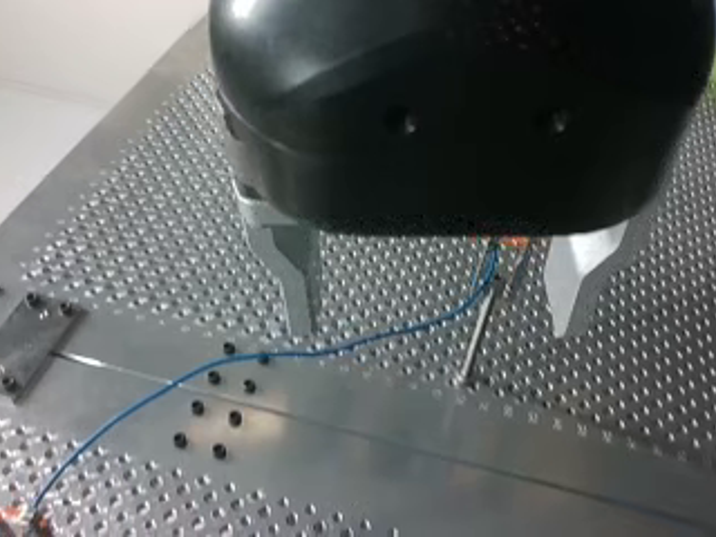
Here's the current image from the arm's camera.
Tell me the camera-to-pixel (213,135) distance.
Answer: 776 mm.
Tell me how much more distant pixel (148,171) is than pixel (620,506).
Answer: 229 mm.
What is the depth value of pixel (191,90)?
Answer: 835 mm.
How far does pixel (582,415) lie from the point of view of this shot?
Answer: 548 mm.
